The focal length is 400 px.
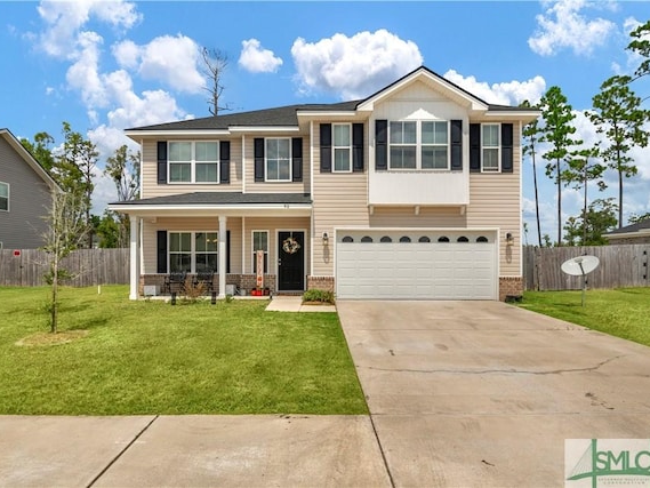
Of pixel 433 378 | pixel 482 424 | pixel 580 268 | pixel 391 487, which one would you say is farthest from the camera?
pixel 580 268

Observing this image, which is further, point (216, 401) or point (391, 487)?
point (216, 401)

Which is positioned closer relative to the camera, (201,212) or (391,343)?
(391,343)

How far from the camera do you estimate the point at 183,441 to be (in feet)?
12.1

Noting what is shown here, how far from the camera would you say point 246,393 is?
16.0ft

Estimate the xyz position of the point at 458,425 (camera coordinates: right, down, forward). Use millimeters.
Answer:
(1353, 1841, 4109)

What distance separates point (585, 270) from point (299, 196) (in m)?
9.03

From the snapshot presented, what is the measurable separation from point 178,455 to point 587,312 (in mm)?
11327

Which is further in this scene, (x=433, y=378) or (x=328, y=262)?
(x=328, y=262)

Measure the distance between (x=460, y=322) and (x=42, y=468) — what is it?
27.7 ft

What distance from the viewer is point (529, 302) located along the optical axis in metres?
13.1

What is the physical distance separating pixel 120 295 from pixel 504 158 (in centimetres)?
1375

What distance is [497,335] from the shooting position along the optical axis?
8.37 meters

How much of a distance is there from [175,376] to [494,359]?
4.94 metres

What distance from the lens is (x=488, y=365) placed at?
6.30m

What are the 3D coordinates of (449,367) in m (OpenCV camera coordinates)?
(1.89, 1.88, 6.16)

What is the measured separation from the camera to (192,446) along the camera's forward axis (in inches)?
142

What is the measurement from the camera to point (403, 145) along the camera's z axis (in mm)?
12791

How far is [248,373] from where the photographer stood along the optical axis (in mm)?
5638

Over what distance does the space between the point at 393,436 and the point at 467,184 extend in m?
10.5

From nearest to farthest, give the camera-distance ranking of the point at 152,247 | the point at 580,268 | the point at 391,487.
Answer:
the point at 391,487, the point at 580,268, the point at 152,247

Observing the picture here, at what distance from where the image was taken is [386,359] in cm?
651

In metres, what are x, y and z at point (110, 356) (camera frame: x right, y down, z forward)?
(-3.46, 1.80, 6.41)
